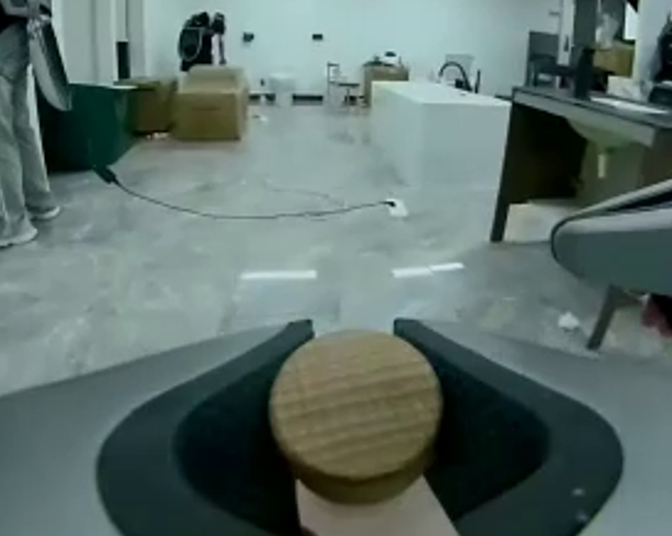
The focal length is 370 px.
depth from camera for point <112, 70>
In meters, please. Number only.
3.26
depth from camera for point <205, 328>
In meters, please. Number only.
1.27
depth from camera for point <363, 217>
In meters, please. Number only.
2.03
